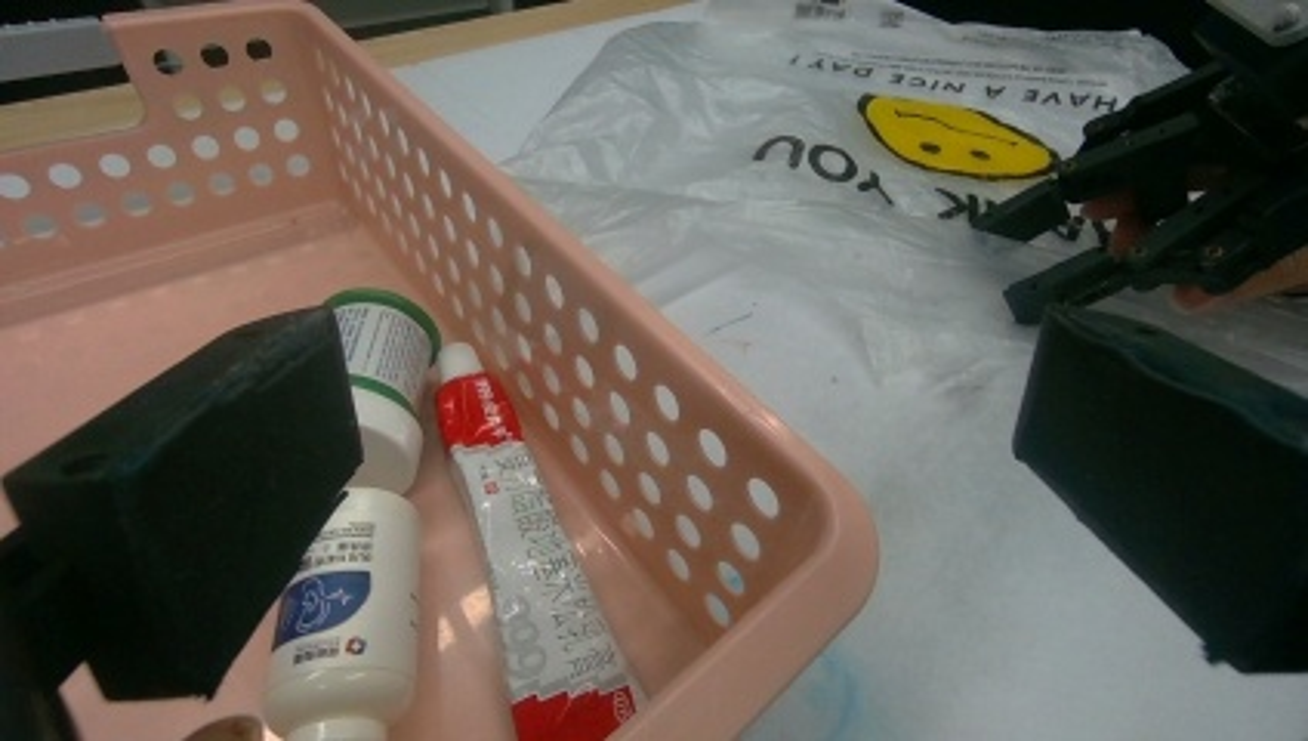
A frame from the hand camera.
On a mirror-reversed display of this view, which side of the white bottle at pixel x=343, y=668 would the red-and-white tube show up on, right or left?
left

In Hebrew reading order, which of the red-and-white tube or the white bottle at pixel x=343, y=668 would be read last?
the white bottle

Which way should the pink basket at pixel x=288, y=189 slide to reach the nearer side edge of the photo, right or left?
left

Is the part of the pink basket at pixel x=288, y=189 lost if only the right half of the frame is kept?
yes

